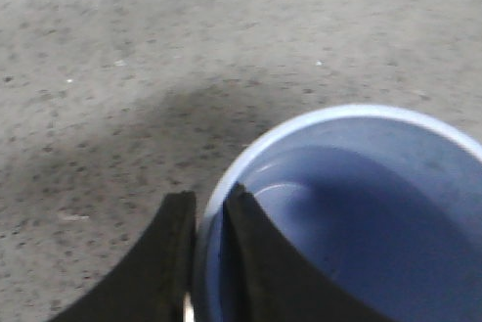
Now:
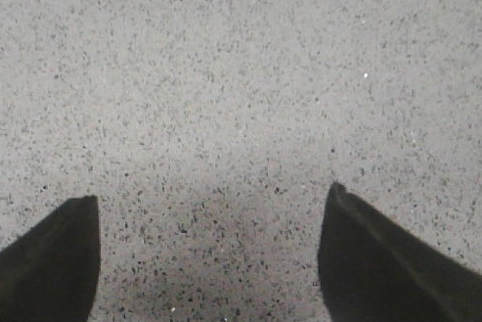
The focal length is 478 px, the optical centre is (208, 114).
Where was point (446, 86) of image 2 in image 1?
out of view
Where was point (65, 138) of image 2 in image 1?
out of view
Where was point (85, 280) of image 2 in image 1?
on the gripper
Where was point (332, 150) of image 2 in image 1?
out of view
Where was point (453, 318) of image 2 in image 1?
on the gripper
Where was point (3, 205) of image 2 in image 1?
out of view
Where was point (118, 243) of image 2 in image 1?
out of view
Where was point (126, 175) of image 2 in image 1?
out of view
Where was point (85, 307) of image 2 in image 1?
on the gripper
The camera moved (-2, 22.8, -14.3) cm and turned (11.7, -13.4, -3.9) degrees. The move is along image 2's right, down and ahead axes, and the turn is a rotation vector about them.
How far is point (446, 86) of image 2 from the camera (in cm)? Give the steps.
Match in image 1: out of view, so can't triangulate
Estimated depth ≈ 29.3 cm
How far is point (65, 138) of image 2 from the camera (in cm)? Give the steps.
Match in image 1: out of view, so can't triangulate
Estimated depth ≈ 28.5 cm
